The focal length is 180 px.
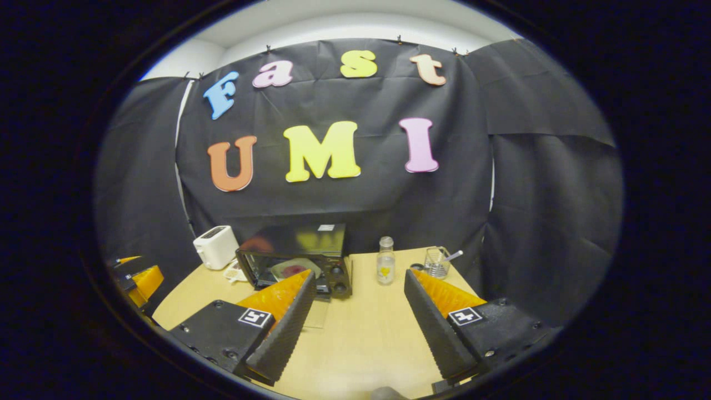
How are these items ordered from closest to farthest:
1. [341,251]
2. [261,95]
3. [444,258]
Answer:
1. [341,251]
2. [444,258]
3. [261,95]

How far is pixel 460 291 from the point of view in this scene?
9.0cm

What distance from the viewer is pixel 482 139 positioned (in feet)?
2.376

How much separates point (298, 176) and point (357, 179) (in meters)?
0.283

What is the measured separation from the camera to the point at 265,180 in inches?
30.15

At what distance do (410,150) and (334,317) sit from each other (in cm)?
80.1

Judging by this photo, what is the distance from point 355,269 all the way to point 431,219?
1.534 feet

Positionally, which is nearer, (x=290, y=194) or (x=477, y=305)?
(x=477, y=305)

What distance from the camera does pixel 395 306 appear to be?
17.19 inches

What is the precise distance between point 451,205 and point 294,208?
79.0cm

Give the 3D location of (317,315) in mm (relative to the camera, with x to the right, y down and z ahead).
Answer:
(-112, 365, 416)

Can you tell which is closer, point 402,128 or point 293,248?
point 293,248

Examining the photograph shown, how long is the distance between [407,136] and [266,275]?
2.876 feet

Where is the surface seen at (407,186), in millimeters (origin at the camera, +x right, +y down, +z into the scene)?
(243, -98, 803)

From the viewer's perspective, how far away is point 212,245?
1.784ft

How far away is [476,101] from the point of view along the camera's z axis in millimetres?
663

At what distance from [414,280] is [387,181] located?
71.5 centimetres

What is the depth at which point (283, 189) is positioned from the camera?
80.0cm

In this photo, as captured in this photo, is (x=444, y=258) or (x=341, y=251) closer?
(x=341, y=251)

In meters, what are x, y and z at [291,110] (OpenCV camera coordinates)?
(-0.316, -0.529, 0.718)

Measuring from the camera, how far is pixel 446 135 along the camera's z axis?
0.737m

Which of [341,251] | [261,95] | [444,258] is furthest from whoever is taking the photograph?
[261,95]

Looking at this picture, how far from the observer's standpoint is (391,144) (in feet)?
2.503
